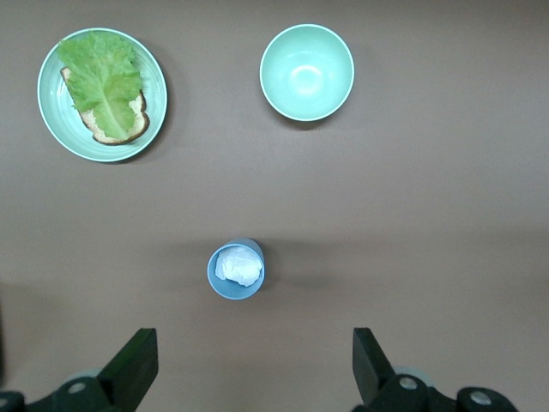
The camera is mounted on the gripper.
> Figure out the distance from the fingertips to the blue cup @ (229,289). Report lengths in metres.
0.331
